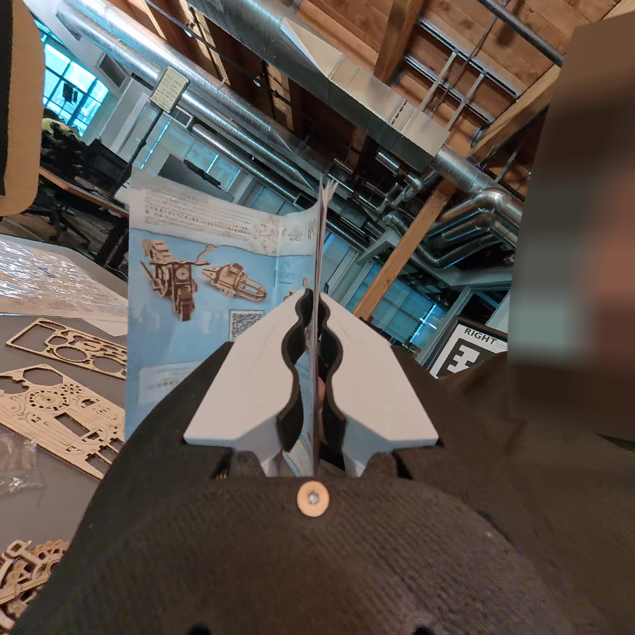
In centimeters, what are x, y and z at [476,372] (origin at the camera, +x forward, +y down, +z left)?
(35.7, 7.3, -21.3)

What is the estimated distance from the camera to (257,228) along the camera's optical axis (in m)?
0.169

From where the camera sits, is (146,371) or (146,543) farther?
(146,371)

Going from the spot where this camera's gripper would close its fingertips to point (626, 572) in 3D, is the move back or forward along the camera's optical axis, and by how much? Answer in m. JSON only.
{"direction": "forward", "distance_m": 0.023}

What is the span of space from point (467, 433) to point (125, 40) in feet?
23.121

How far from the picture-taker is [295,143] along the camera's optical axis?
14.870 ft

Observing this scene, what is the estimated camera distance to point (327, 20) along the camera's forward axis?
106.90 inches

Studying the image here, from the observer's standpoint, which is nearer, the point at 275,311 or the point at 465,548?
the point at 465,548

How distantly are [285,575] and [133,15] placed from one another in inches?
302.57

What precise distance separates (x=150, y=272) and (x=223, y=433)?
0.117 metres

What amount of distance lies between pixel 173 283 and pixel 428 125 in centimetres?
297.6

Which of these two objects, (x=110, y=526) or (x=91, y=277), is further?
(x=91, y=277)

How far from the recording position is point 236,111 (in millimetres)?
4452

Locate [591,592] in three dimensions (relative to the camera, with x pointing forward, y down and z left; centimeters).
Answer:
(17.9, 18.5, -18.4)

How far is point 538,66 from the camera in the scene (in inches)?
82.28

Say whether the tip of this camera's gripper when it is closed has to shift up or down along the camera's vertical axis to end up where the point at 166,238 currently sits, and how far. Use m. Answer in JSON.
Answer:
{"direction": "up", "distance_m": 0.029}

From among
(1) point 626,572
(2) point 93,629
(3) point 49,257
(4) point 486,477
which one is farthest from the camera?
(3) point 49,257

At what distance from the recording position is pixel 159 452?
62 millimetres

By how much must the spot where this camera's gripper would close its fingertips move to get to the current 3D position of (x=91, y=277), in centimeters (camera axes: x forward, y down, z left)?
(44.5, -7.6, 50.7)

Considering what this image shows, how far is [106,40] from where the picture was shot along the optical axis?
186.27 inches

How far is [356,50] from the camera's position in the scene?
9.043 feet

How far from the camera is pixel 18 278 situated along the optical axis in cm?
42.9

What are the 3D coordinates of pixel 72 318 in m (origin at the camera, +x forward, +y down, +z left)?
(0.420, 0.002, 0.386)

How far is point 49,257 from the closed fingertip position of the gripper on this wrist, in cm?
70.3

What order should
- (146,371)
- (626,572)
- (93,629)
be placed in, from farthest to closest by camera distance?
(626,572) → (146,371) → (93,629)

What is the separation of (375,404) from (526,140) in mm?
3723

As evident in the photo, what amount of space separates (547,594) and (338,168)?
526.7 centimetres
